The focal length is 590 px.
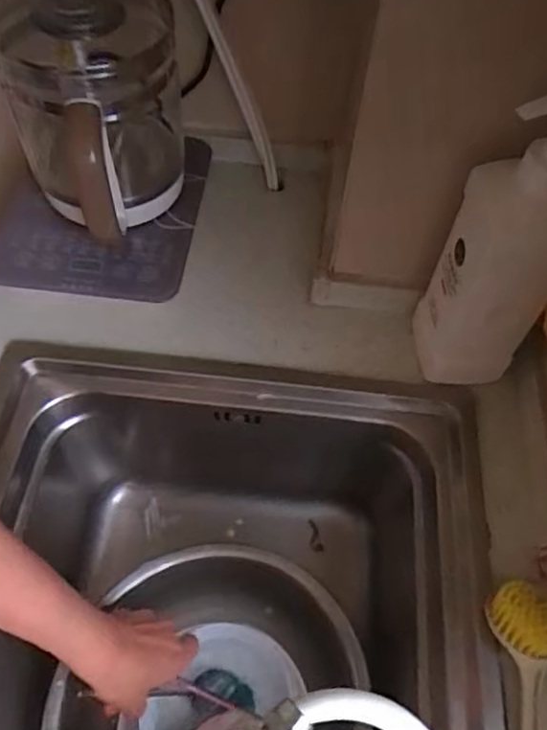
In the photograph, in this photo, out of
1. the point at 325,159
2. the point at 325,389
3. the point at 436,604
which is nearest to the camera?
the point at 436,604

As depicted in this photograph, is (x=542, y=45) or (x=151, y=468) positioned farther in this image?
(x=151, y=468)

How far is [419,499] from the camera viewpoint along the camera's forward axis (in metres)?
0.535

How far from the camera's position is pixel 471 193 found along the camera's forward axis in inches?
17.37

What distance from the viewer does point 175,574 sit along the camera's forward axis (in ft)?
2.164

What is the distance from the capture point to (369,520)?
690mm

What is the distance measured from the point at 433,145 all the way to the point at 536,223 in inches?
9.63

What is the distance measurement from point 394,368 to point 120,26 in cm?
38.1

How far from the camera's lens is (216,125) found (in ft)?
2.190

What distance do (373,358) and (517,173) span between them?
239 millimetres

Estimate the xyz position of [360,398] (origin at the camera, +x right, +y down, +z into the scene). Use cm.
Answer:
(8.2, 3.1, 55.3)

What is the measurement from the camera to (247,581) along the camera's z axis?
65.4 centimetres

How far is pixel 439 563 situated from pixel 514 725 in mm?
124

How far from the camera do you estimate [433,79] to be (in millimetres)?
530

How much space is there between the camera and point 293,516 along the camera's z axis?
2.327 ft

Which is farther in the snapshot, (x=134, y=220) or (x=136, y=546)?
(x=136, y=546)

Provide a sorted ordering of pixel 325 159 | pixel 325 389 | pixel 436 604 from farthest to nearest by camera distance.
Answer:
pixel 325 159 → pixel 325 389 → pixel 436 604

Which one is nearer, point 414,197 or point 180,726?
point 180,726

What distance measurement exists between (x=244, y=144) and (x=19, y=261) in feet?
0.920

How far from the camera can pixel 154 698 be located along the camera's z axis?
557 millimetres

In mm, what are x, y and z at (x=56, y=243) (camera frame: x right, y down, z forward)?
(-210, -118, 588)

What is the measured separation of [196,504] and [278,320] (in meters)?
0.260

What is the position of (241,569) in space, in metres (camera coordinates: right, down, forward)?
(-0.034, 0.224, 0.660)
